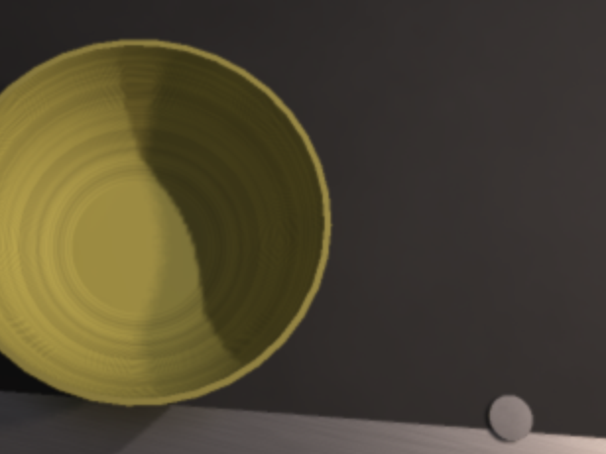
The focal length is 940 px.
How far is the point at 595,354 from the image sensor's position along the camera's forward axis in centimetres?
51.6

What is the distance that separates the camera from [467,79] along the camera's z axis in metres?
0.552

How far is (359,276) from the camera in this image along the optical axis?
505 mm

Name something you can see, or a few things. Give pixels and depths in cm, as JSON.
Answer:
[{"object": "bowl", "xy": [138, 223], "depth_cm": 48.8}, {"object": "coin", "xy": [510, 417], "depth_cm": 49.6}]

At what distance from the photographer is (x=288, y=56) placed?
536 millimetres

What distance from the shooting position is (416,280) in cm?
51.1

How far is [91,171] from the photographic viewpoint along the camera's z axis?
488mm

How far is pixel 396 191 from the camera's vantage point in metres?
0.524

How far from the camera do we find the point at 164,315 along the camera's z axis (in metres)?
0.476
